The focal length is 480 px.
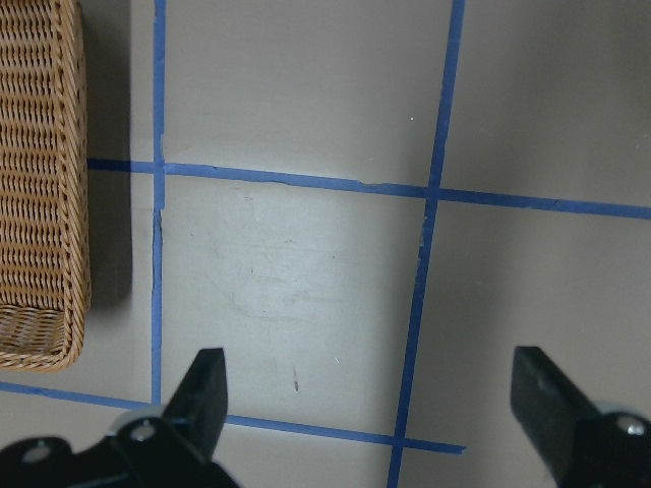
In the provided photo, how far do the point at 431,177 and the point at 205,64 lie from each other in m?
0.210

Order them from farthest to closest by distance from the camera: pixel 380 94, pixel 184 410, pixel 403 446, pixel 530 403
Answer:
pixel 403 446
pixel 380 94
pixel 530 403
pixel 184 410

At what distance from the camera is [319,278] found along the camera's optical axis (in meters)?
0.425

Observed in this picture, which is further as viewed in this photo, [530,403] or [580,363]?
[580,363]

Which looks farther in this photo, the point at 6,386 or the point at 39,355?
the point at 6,386

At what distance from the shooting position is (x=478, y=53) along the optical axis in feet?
1.224

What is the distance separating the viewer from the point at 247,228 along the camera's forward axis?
421mm

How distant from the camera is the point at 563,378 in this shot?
12.0 cm

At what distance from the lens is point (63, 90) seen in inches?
14.39

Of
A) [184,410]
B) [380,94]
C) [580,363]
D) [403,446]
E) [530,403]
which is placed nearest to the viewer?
[184,410]

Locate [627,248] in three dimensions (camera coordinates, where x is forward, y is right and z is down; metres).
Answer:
(0.394, 0.243, 0.005)

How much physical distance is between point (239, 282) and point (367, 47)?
229mm

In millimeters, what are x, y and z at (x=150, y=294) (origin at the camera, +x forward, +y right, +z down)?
(444, -171, 48)

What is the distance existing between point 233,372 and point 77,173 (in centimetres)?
22.2

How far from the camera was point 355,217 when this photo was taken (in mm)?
410

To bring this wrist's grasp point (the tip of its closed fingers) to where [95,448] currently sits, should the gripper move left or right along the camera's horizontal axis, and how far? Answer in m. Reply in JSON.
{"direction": "left", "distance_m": 0.063}

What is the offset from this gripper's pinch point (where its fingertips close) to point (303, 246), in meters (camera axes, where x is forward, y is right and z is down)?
(0.261, -0.038, -0.035)

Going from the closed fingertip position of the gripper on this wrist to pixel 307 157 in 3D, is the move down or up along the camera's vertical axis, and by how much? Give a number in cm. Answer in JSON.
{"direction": "up", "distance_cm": 11.1}

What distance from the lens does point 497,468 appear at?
0.448m

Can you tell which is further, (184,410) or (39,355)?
(39,355)

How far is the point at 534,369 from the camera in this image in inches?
5.04

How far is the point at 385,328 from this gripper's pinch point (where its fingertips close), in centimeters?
27.5

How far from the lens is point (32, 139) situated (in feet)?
1.305

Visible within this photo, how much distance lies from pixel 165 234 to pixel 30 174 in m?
0.121

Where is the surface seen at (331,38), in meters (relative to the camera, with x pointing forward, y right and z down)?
(0.381, -0.002, -0.164)

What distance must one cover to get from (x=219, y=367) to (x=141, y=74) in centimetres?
34.4

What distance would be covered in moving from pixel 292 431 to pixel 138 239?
0.233m
